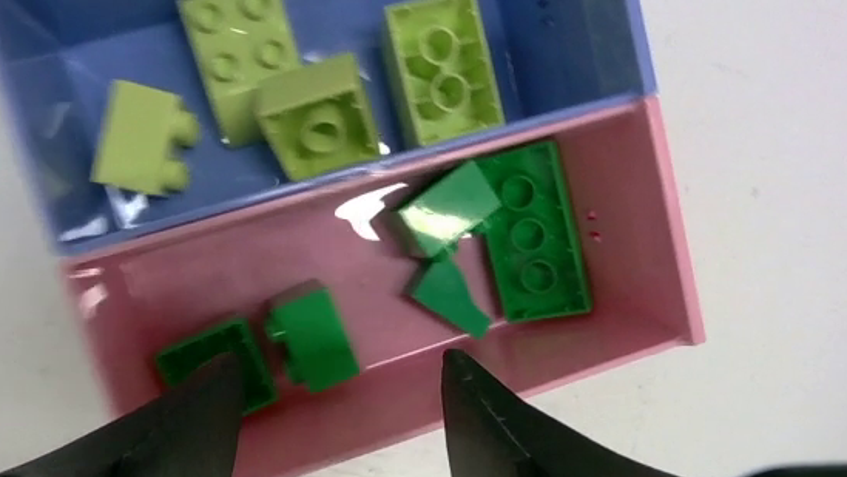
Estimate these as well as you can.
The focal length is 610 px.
fingers to the green brick located at 440,65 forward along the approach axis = 11 cm.
TCP advance needed to reach the pink tray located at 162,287 = 6 cm.
the pink tray lateral side relative to the gripper = Left.
